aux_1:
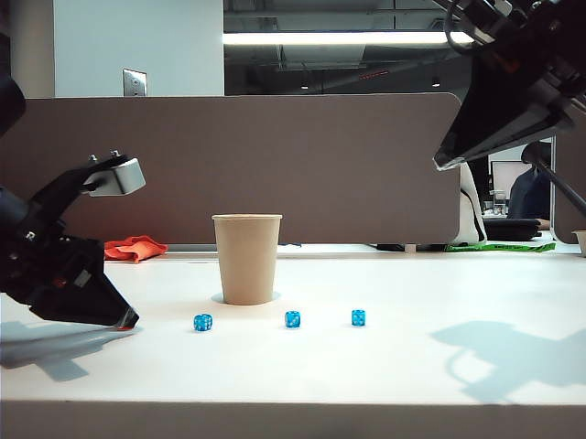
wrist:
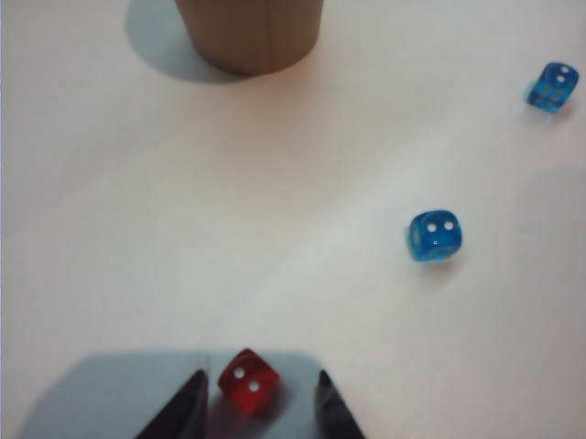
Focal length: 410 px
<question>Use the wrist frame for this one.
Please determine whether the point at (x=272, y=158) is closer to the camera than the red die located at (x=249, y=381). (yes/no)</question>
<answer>no</answer>
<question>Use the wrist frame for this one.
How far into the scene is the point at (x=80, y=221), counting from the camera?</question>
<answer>Looks like 131 millimeters.</answer>
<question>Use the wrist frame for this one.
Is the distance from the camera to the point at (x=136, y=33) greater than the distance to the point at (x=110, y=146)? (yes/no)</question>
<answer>yes</answer>
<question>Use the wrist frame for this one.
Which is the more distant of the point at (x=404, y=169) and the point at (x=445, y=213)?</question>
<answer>I think the point at (x=404, y=169).</answer>
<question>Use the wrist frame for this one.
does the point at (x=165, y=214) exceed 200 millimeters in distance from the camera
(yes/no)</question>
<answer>no</answer>
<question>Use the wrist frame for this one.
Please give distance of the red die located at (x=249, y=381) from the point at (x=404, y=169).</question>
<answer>Best guess: 82 millimeters.</answer>
